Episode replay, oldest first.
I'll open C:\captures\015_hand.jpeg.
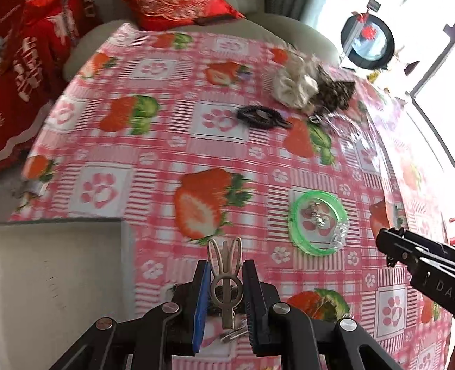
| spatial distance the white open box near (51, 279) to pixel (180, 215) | 162 mm |
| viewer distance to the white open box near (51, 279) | 154 mm |
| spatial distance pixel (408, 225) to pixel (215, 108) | 358 mm |
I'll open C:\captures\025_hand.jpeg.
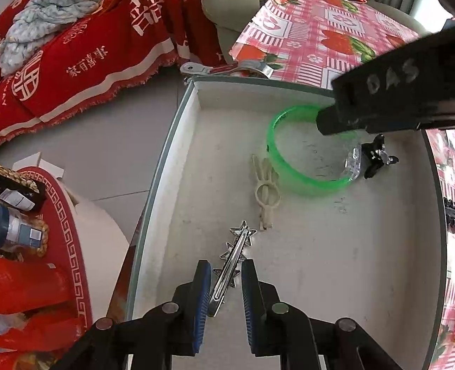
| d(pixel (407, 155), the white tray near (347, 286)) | 137 mm |
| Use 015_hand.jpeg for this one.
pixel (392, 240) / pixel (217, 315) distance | 173 mm |
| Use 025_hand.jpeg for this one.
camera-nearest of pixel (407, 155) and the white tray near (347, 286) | the white tray near (347, 286) |
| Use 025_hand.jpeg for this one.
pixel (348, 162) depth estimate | 144 mm |
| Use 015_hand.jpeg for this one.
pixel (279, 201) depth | 241 mm |
